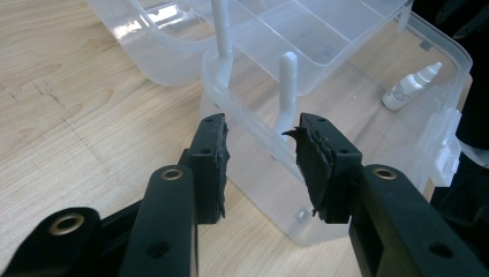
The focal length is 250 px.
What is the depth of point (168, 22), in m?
0.35
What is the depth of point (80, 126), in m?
0.24
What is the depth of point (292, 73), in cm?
14.8
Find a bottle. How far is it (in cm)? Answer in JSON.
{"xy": [408, 89], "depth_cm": 35.0}
